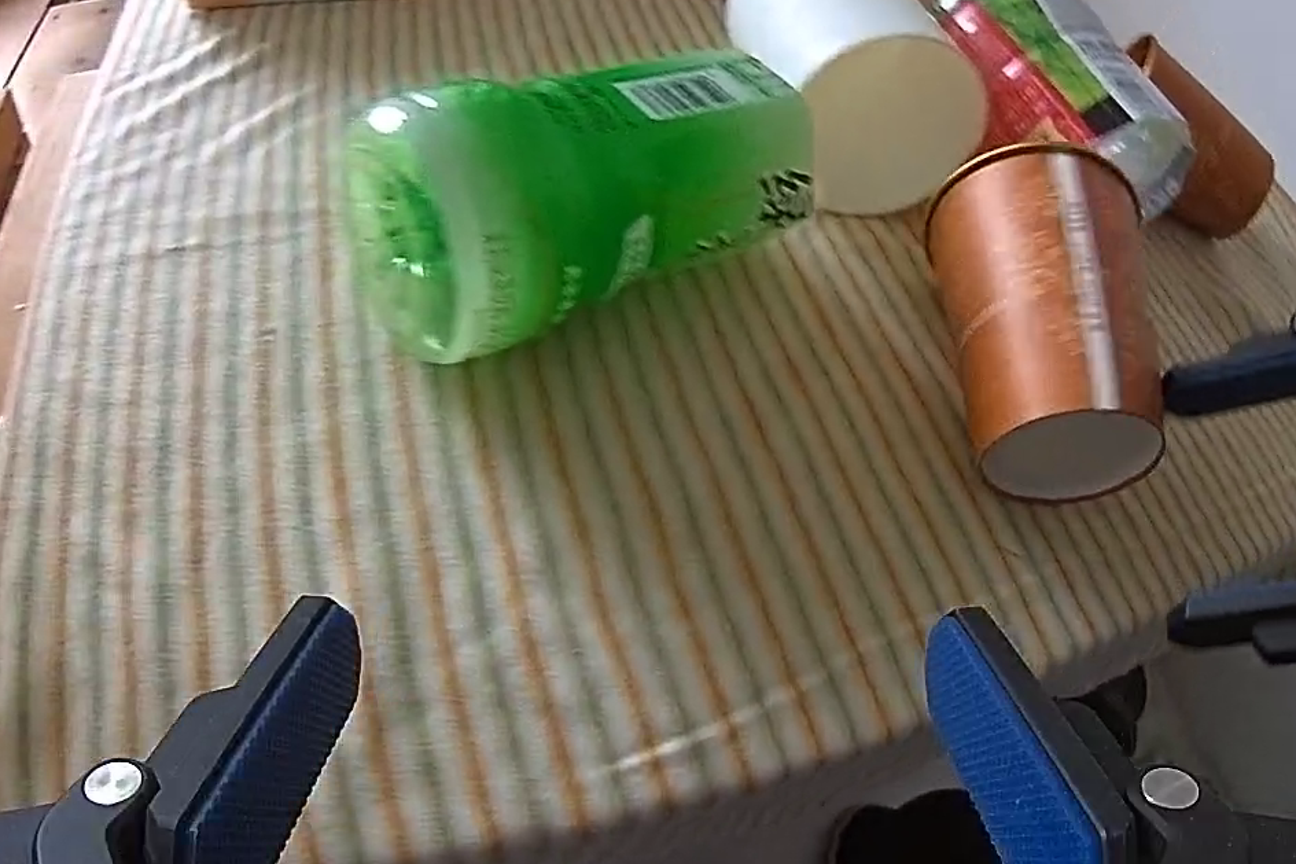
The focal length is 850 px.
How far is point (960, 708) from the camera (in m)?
0.101
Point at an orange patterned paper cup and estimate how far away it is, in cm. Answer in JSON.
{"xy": [1053, 316], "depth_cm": 19.5}
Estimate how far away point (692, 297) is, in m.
0.246
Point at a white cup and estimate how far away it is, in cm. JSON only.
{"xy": [861, 83], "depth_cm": 24.4}
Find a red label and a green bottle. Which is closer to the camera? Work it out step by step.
Red label: pixel (1013, 76), depth ≈ 26.6 cm
Green bottle: pixel (573, 206), depth ≈ 18.4 cm
Compare the depths: 18.4 < 26.6
Closer to the camera: green bottle
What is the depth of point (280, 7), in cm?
31.2
